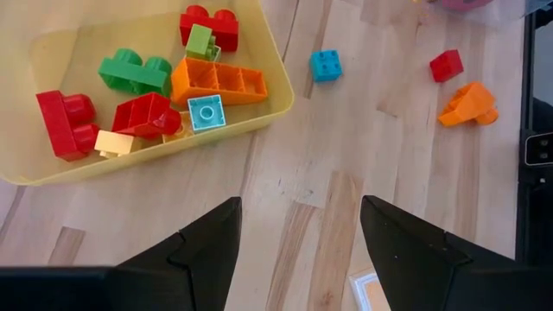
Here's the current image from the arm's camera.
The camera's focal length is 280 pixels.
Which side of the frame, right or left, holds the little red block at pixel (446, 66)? right
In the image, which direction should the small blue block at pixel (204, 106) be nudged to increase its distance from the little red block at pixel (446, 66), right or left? left
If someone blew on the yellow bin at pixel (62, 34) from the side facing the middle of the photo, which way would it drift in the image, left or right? left
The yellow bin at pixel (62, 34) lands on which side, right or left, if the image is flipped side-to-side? right
